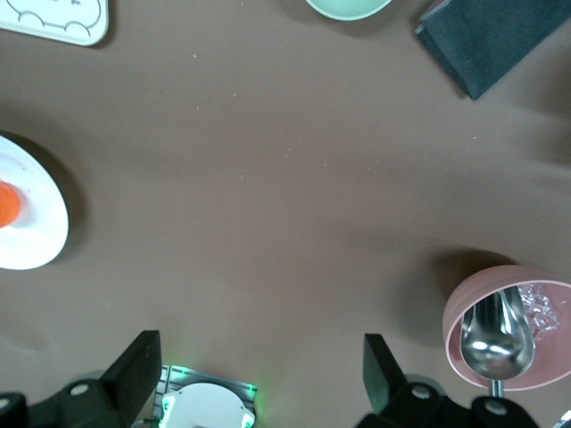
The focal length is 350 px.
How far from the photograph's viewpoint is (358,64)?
0.418 m

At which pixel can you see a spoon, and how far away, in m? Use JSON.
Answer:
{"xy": [508, 325], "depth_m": 0.497}

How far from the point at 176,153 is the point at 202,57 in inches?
5.23

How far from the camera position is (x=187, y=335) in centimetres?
62.8

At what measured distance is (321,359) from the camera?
63.1cm

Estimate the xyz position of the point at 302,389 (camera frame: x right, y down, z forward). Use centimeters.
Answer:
(2.9, 33.8, 66.8)

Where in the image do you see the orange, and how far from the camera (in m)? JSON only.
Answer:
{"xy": [7, 204], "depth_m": 0.498}

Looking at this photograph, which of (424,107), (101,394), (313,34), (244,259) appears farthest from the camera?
(244,259)

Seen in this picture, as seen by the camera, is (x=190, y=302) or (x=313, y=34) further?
(x=190, y=302)

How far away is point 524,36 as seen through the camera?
0.382 m

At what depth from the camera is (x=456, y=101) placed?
0.428 meters

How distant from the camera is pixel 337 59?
41.7 cm

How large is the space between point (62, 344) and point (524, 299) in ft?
2.668

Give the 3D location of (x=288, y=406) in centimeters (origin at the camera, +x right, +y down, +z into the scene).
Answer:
(0.1, 38.5, 69.3)

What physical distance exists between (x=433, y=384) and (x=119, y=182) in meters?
0.648

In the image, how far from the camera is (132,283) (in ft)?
1.921

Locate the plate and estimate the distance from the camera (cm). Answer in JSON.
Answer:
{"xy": [36, 231], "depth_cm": 53.7}

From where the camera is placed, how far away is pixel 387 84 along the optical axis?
425mm

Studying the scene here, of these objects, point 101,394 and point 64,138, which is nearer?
point 101,394

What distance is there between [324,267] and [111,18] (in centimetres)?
44.0
